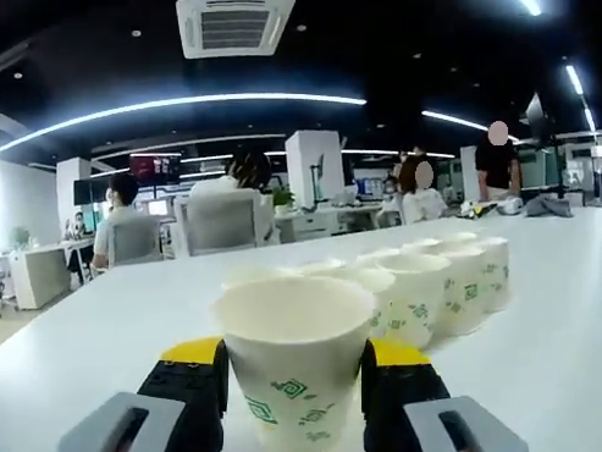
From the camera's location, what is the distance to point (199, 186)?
1.237 m

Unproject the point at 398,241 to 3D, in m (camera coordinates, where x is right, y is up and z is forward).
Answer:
(0.302, -0.048, 0.762)

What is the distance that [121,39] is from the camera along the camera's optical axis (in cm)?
166.2

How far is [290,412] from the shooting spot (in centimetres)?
9.0

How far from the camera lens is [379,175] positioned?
577.8 centimetres

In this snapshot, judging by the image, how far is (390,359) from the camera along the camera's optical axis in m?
0.087

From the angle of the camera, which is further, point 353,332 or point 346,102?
point 346,102

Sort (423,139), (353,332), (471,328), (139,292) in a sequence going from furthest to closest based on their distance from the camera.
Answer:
(423,139) → (139,292) → (471,328) → (353,332)

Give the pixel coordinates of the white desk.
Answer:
[597,334]

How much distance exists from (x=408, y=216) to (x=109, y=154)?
6.291 meters

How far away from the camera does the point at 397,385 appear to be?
72 mm

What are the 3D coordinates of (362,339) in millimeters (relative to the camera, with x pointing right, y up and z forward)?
(24, -44, 92)

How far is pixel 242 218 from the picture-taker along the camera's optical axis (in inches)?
49.95

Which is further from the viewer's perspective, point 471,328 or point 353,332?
point 471,328

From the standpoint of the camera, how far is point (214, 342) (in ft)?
0.323

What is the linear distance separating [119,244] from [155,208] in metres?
1.181

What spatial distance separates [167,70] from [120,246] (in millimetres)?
2431

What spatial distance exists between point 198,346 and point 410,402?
84 millimetres
